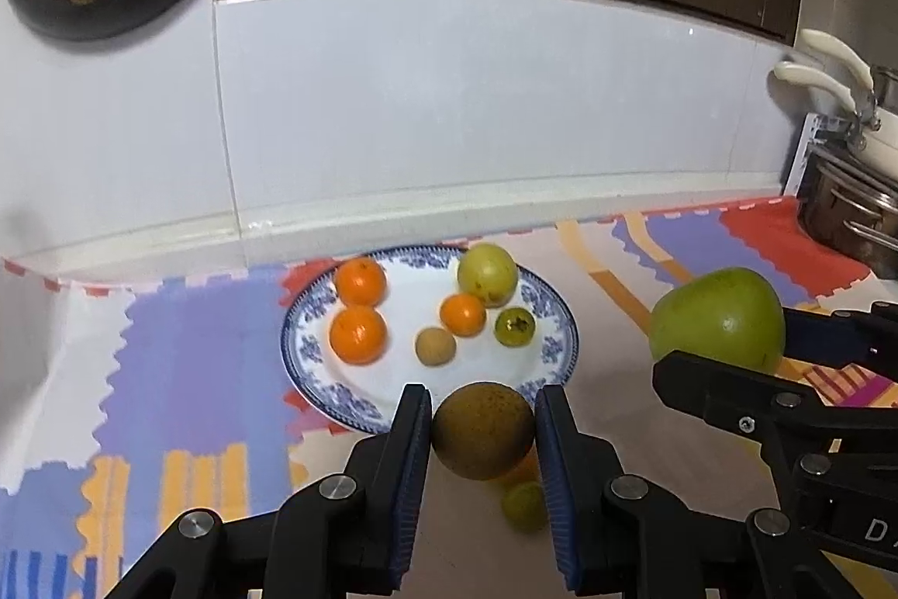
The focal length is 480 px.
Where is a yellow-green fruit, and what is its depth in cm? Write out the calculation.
Location: (486, 272)
Endpoints: (460, 258), (515, 289)
Size in the image = √((515 − 460)² + (289 − 258)²) = 63 px
True size ≈ 4.9 cm
Distance from the camera = focal length × true size ÷ size in the image = 480 × 4.9 ÷ 63 = 37.3 cm
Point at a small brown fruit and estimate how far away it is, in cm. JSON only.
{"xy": [481, 429], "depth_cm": 10.8}
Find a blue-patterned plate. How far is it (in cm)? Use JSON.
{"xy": [316, 363], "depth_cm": 30.8}
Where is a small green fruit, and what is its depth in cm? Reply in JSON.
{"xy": [516, 327], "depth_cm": 34.0}
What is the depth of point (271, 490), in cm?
23.4
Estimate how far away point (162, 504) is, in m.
0.209
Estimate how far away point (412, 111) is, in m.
0.392
